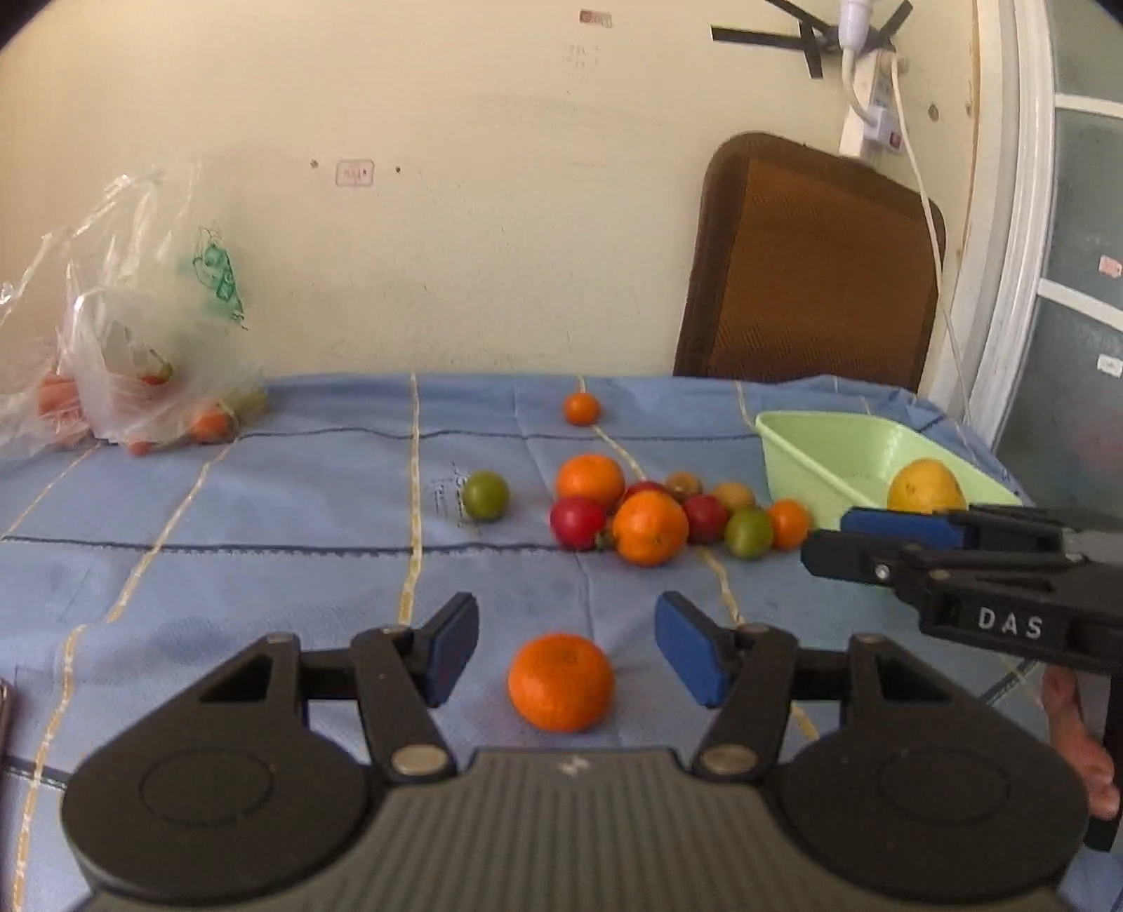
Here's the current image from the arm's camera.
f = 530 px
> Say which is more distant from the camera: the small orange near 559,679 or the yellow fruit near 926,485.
yellow fruit
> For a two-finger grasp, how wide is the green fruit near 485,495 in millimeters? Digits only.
28
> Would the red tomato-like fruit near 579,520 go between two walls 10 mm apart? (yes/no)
No
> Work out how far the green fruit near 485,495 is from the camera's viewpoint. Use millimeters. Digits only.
292
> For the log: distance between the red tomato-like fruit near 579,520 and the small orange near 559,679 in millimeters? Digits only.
113
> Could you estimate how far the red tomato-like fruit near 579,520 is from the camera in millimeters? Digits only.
274
